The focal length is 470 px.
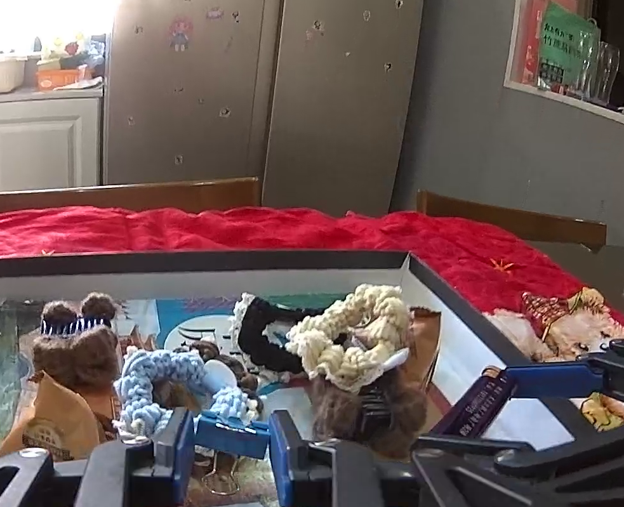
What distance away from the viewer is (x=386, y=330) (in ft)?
0.77

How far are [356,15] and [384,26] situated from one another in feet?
0.33

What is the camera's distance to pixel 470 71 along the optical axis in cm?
129.7

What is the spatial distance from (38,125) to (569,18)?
160.7 centimetres

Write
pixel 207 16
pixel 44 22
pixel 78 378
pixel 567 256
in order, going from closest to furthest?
pixel 78 378, pixel 567 256, pixel 207 16, pixel 44 22

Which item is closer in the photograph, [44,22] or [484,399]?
[484,399]

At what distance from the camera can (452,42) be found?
4.404 ft

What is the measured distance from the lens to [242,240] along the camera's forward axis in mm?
430

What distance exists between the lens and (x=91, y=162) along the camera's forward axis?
1449 millimetres

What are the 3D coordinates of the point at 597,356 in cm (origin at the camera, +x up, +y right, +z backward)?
(-4.7, 15.1, -20.9)

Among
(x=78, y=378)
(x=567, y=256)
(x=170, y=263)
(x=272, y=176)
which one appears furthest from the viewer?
(x=272, y=176)

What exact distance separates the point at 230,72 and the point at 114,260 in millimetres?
1034

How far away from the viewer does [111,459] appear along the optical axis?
0.08 metres

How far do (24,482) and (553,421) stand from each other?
25.6 centimetres

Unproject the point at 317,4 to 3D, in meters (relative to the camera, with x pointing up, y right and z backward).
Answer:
(0.706, 0.042, -1.208)

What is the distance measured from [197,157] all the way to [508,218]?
0.82m

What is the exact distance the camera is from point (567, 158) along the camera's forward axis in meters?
1.03

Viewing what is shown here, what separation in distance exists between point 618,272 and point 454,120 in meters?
0.82

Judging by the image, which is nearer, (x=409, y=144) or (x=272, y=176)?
(x=272, y=176)

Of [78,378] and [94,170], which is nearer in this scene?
[78,378]

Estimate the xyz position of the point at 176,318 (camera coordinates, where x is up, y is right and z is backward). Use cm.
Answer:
(-4.0, -8.5, -28.5)

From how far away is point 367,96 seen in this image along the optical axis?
4.556 feet

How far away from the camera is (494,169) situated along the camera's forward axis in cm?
125.3
